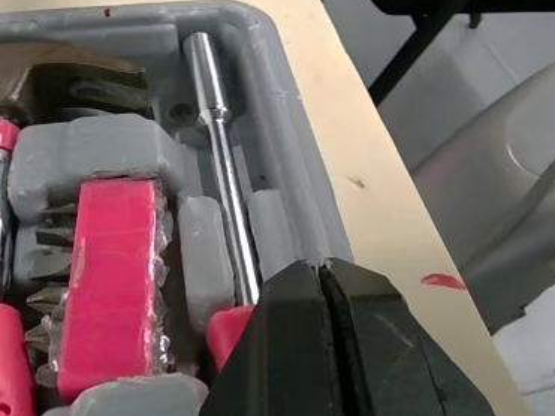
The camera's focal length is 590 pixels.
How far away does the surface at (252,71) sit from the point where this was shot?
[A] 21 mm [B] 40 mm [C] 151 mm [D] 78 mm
C
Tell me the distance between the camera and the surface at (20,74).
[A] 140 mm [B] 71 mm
A
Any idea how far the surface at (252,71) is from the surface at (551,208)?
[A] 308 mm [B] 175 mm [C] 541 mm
B
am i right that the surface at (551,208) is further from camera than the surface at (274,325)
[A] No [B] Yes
B
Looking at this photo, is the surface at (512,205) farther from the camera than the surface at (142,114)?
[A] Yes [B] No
A
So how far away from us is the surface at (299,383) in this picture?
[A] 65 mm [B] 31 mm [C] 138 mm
A
